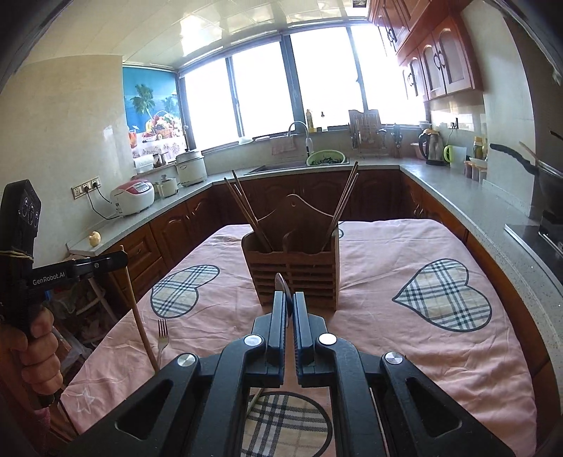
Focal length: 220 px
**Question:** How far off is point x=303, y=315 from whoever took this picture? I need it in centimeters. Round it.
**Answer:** The estimated depth of point x=303, y=315 from the camera is 10 centimeters.

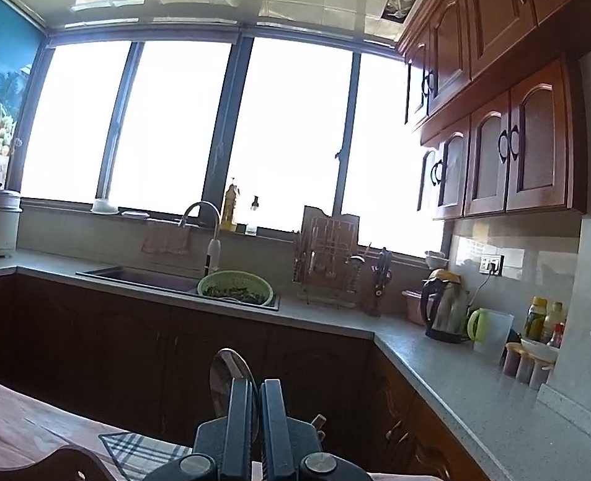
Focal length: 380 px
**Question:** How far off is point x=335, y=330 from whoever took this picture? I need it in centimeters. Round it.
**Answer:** The estimated depth of point x=335, y=330 from the camera is 129 centimeters.

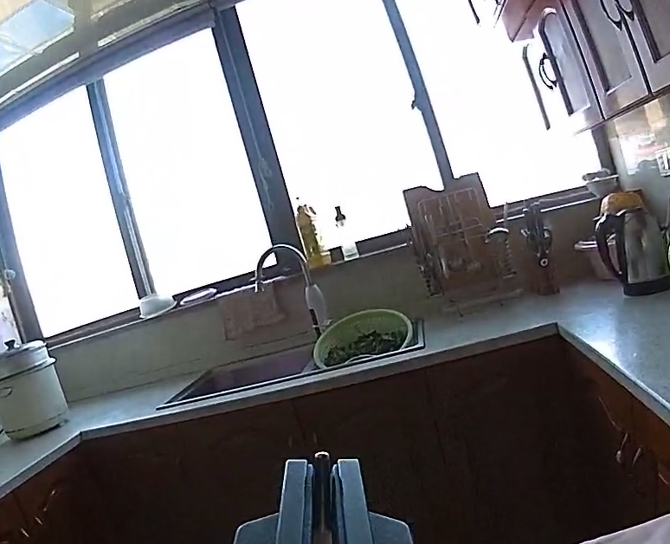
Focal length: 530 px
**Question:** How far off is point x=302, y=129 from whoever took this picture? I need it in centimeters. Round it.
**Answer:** The estimated depth of point x=302, y=129 from the camera is 209 centimeters.

